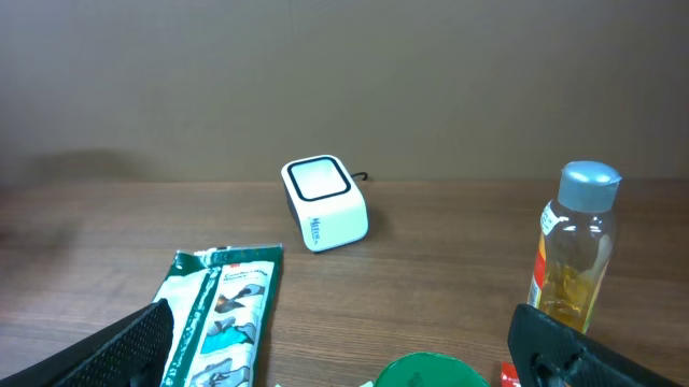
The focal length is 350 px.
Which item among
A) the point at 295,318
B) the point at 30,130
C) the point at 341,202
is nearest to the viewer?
the point at 295,318

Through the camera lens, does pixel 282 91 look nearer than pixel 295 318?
No

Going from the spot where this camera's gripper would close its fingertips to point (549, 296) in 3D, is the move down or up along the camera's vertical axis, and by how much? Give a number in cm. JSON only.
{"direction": "down", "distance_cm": 4.3}

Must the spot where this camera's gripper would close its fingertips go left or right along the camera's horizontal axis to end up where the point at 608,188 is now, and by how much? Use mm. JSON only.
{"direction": "right", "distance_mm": 168}

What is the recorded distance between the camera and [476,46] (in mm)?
511

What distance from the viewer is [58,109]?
2.346ft

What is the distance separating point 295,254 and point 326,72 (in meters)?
0.30

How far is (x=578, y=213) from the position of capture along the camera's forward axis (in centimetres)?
23.1

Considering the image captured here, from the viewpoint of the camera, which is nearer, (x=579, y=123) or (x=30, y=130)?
(x=579, y=123)

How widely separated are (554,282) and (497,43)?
1.263ft

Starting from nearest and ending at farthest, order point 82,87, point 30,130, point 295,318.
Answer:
point 295,318 < point 82,87 < point 30,130

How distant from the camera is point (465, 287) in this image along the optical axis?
0.37m

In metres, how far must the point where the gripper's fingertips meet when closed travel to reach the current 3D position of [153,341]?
0.05

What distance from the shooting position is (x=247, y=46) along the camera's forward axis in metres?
0.58

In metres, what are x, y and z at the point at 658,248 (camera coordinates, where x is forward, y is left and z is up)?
(0.396, -0.364, -0.065)

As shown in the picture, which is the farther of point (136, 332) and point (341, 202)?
point (341, 202)

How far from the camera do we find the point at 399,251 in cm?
43.9

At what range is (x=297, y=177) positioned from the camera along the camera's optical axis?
18.83 inches

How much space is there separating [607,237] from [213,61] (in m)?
0.60

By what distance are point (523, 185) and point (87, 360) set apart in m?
0.61

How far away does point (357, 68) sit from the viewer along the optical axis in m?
0.56

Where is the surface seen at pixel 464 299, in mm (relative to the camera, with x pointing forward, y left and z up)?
(353, -125, -109)

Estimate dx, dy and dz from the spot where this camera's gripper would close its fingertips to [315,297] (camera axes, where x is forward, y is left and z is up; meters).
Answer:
(0.282, 0.027, -0.078)

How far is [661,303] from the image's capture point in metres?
0.33

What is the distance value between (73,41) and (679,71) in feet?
3.21

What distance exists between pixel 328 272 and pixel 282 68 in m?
0.36

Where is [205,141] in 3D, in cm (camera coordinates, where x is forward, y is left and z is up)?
(68.0, 26.6, 10.0)
